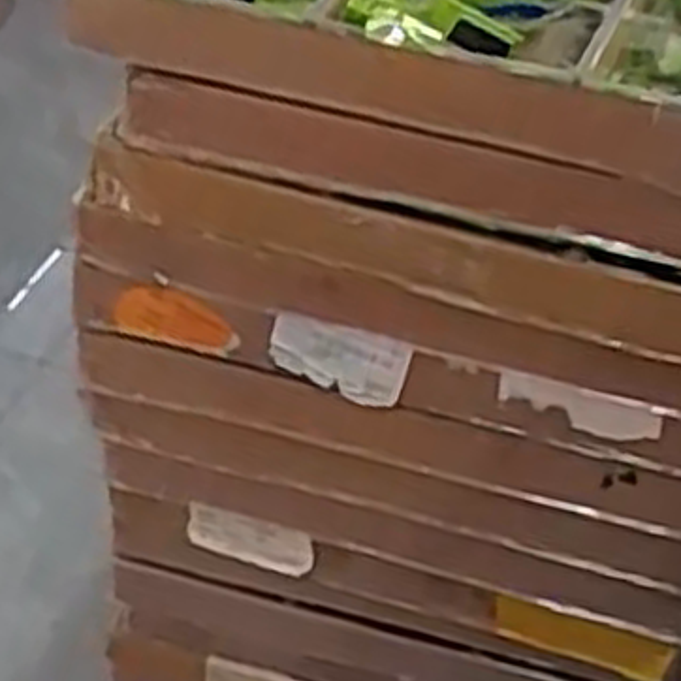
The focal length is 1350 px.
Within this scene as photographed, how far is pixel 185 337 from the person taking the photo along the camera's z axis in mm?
892

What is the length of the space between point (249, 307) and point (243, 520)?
0.203 m

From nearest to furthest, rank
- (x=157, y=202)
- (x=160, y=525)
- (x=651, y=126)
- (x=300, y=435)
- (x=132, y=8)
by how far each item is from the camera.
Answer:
(x=651, y=126) < (x=132, y=8) < (x=157, y=202) < (x=300, y=435) < (x=160, y=525)

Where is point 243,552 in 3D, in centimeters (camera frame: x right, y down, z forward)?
(-7.3, 16.1, 101.6)

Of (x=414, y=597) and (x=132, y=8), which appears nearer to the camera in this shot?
(x=132, y=8)

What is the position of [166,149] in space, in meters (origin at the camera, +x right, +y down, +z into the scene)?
(-0.104, -0.114, 0.803)

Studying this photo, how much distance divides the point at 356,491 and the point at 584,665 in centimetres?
22.0

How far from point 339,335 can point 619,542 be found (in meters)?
0.230

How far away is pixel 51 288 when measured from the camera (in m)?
2.367

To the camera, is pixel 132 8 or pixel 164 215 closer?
pixel 132 8

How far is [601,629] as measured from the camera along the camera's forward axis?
93.6cm

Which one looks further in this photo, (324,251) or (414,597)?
(414,597)

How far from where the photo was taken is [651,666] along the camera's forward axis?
0.951 metres

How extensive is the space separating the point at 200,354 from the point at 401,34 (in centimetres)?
26.6

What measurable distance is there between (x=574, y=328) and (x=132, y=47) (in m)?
0.294

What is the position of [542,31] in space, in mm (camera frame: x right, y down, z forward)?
(115, -176, 771)

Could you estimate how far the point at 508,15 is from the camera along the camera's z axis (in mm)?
769

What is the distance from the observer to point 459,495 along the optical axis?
89.9 centimetres

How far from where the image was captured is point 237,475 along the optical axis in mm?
955

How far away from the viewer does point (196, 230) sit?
824 mm

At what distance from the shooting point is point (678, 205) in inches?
27.55

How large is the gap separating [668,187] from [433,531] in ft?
1.087

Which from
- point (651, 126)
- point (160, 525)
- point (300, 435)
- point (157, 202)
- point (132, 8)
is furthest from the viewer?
point (160, 525)
